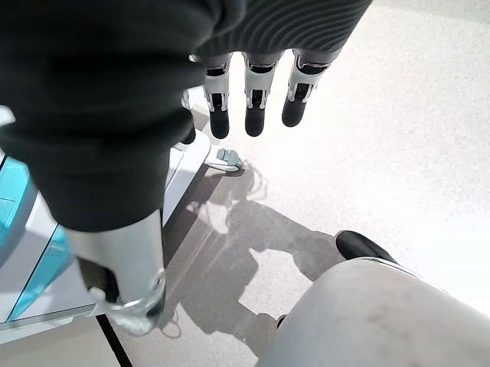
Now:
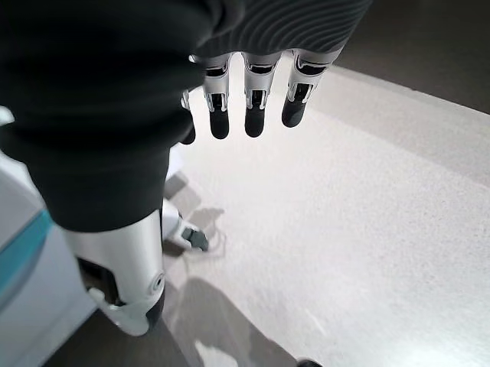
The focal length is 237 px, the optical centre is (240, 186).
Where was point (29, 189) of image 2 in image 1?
hidden
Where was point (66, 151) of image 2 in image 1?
on the gripper
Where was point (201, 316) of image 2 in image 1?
[249, 225]
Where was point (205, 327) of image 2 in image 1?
[255, 233]
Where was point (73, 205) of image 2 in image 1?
on the gripper
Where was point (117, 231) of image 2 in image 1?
on the gripper
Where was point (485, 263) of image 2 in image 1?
out of view
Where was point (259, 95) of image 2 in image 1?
on the gripper
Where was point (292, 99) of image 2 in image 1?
on the gripper
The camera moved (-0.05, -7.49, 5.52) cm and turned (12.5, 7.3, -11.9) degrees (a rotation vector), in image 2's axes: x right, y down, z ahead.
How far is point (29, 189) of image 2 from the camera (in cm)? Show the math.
In image 1: hidden, so can't triangulate
Depth ≈ 35.5 cm
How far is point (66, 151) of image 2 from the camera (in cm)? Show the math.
In image 1: it moves with the camera, so can't triangulate
Depth ≈ 4.7 cm
